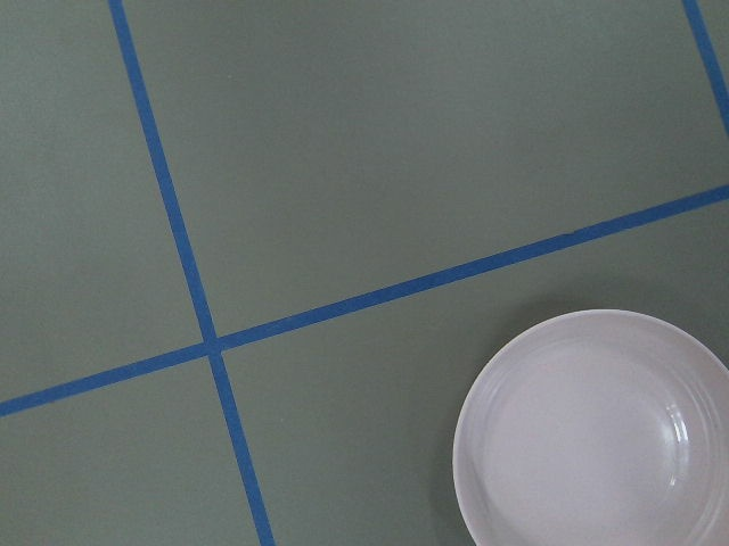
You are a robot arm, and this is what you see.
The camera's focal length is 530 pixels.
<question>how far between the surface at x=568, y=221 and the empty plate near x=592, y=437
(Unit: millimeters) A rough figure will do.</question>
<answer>Just about 154 mm.</answer>
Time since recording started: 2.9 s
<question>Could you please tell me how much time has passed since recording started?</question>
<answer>Recording started 2.9 seconds ago.</answer>
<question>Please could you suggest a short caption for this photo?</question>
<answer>Pale dish on blue-lined grey surface</answer>
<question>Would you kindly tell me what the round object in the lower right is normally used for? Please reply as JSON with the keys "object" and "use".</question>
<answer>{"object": "dish", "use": "holding or serving food"}</answer>
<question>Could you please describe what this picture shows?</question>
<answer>A pale, empty round dish sits in the lower right on a grey surface marked with crossing blue lines.</answer>
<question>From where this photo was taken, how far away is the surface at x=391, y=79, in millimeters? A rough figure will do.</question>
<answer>That's 390 mm.</answer>
